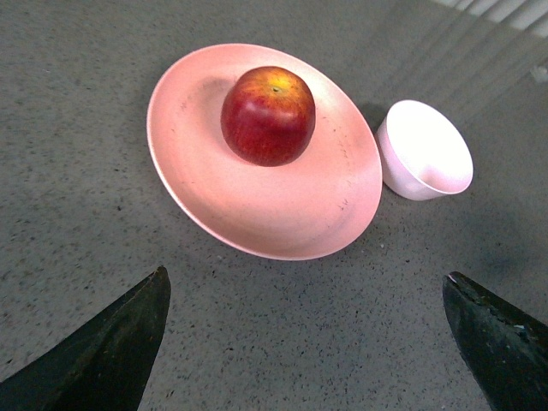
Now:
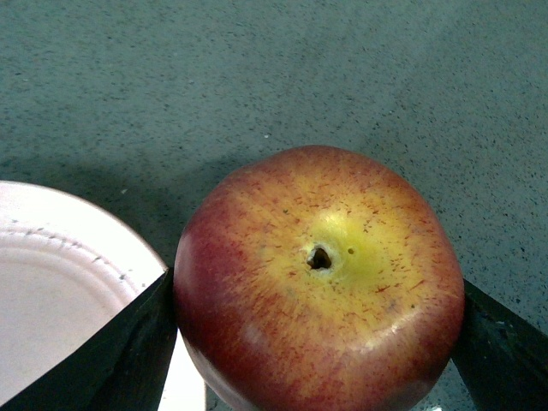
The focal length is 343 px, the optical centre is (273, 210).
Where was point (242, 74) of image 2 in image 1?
[390, 70]
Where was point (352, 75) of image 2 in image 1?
[443, 94]
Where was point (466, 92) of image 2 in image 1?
[501, 127]
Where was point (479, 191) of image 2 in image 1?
[501, 175]
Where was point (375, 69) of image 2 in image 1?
[455, 96]
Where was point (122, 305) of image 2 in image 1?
[335, 140]
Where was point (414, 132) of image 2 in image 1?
[472, 134]
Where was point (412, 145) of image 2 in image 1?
[469, 139]
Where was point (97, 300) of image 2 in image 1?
[324, 133]
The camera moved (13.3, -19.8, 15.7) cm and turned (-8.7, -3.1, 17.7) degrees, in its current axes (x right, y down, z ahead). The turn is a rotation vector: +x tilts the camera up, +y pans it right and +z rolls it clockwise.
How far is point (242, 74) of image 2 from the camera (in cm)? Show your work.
Same point in image 1: (390, 70)
Lens distortion: small
Corrected for the turn = (390, 70) rotated by (8.7, 3.1, -17.7) degrees = (360, -34)
Shift in x = 360 - 242 = 118 px
Pixels from centre = 360 - 273 = 87 px
Depth = (focal length * move right - pixels from centre * move ahead) / shift = (343 * 13.3 - 87 * 15.7) / 118 = (4561.9 - 1365.9) / 118 = 3196 / 118 = 27.1 cm
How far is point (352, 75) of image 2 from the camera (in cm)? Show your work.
Same point in image 1: (443, 94)
Lens distortion: small
Corrected for the turn = (443, 94) rotated by (8.7, 3.1, -17.7) degrees = (424, -27)
Shift in y = -27 - 75 = -102 px
Pixels from centre = -27 - 210 = -237 px
Depth = (focal length * move down - pixels from centre * move ahead) / shift = (343 * (-19.8) - (-237) * 15.7) / (-102) = (-6791.4 - (-3720.9)) / (-102) = -3070.5 / (-102) = 30.1 cm
